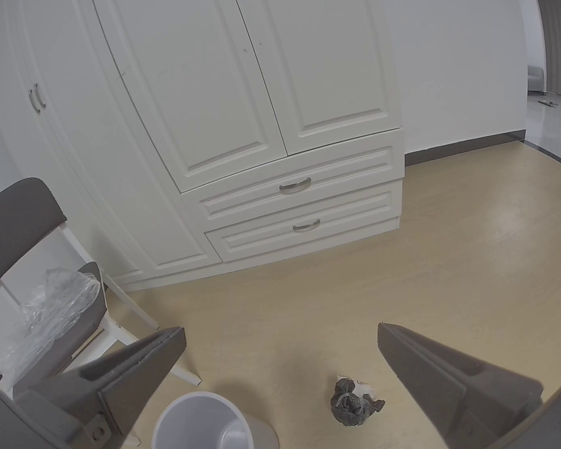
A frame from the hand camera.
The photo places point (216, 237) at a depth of 83.0cm.
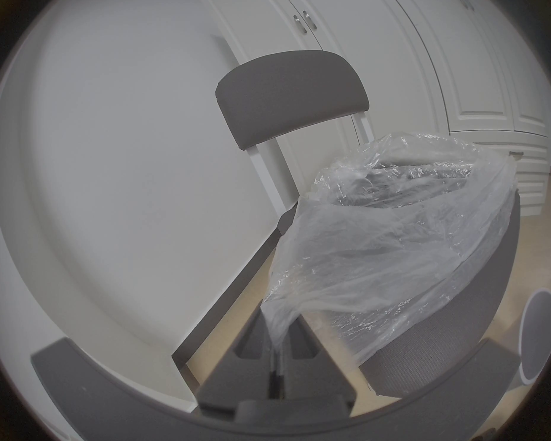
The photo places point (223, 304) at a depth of 70.4cm.
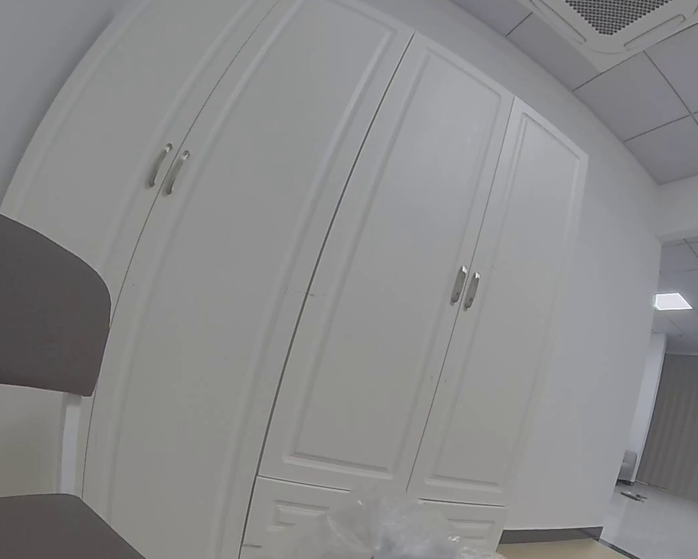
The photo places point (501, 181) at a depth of 102.1cm.
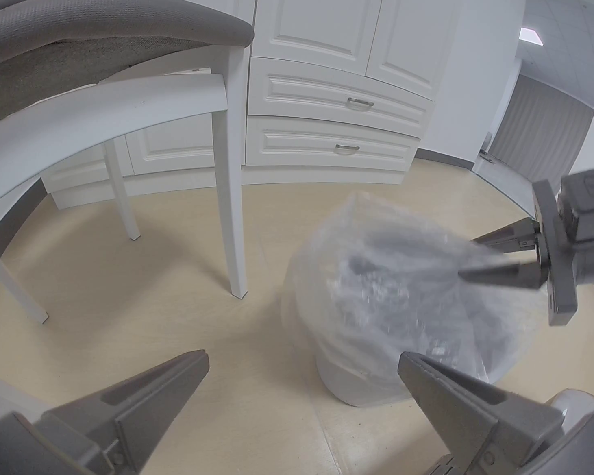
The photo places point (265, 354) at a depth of 33.6cm.
